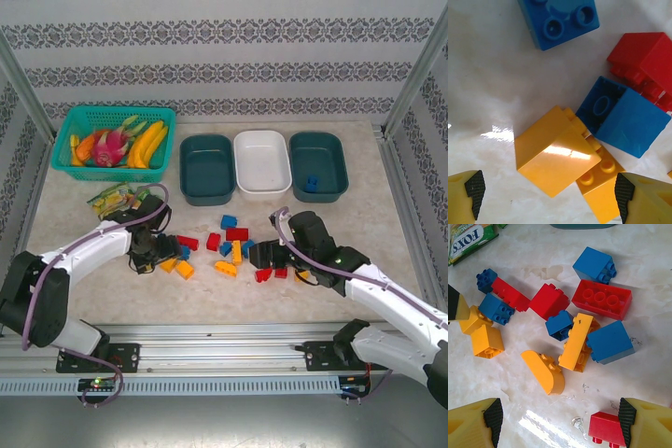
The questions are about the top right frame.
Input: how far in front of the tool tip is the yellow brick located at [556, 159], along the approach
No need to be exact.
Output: About 1 cm.
